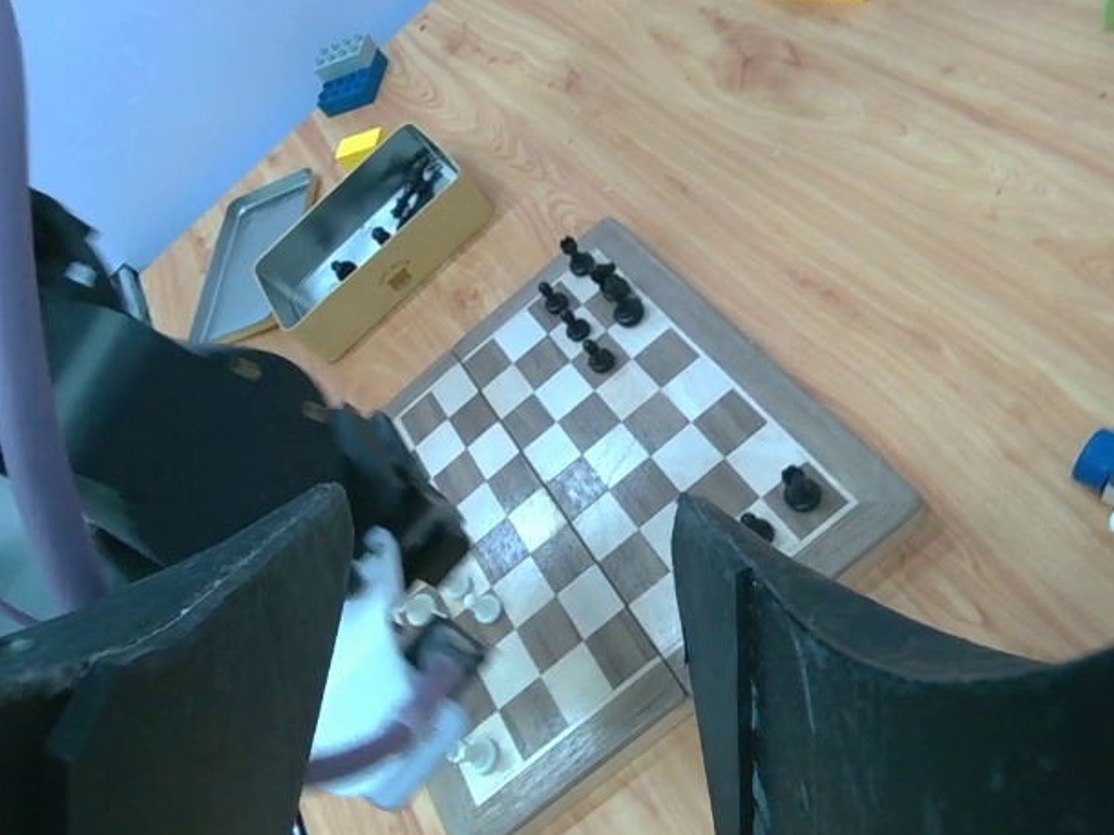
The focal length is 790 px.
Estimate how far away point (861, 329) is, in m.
0.443
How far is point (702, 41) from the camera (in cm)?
61.9
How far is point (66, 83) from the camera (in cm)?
76.8
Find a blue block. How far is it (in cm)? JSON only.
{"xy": [351, 92], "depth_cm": 81.7}
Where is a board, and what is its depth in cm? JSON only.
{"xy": [561, 448], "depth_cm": 47.1}
